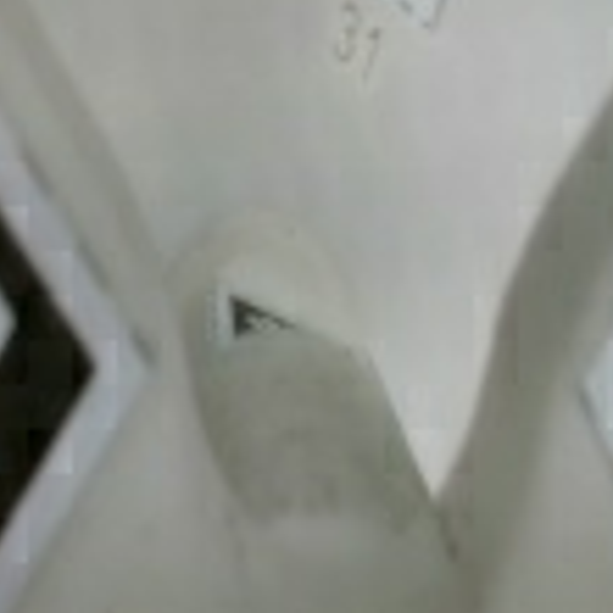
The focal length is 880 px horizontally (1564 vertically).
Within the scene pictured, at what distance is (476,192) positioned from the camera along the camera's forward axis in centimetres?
17.2

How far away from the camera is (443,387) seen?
6.96 inches

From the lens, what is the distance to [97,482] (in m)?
0.055

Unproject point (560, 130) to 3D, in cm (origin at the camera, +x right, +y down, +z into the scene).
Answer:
(4.8, -1.9, 17.3)

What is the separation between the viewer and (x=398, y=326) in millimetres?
174

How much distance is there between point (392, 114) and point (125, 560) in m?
0.119

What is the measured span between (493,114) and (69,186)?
12.8 cm

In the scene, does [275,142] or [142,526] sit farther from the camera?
[275,142]

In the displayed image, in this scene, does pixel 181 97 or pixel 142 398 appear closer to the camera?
pixel 142 398

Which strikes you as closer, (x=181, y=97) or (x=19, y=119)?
(x=19, y=119)

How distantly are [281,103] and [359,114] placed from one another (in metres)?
0.015

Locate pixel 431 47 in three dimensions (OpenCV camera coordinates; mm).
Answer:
(23, -27, 167)

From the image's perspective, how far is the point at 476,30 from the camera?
168 millimetres

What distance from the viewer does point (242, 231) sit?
16.0 centimetres

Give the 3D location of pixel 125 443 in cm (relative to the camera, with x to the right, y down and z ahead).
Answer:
(-1.1, 0.5, 5.5)

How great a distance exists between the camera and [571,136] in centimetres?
17.3

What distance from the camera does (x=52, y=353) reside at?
2.12 inches

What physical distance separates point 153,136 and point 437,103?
5.4cm

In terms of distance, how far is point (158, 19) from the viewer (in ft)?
0.524
